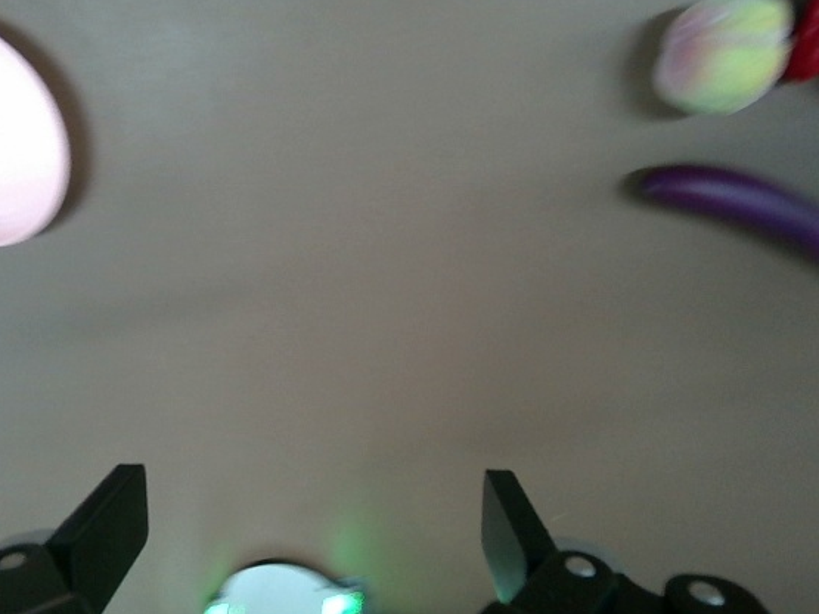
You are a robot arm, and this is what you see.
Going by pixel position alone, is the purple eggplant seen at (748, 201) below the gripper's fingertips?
No.
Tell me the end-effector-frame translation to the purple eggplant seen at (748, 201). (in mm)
Move 316 millimeters right, 102 millimeters up and 284 millimeters forward.
